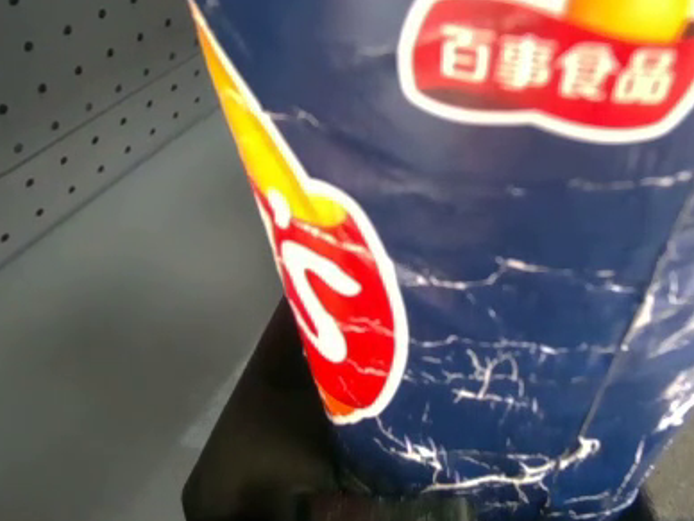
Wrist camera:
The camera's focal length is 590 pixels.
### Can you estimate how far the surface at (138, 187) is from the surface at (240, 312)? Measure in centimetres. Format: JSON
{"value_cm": 11.6}

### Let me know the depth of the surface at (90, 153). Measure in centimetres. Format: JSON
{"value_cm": 35.0}

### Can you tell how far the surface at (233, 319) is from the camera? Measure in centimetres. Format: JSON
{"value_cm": 34.8}

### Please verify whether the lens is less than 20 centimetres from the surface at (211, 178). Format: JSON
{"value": false}

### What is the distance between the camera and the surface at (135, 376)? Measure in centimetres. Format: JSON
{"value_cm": 31.1}

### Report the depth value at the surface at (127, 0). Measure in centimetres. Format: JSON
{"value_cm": 32.4}

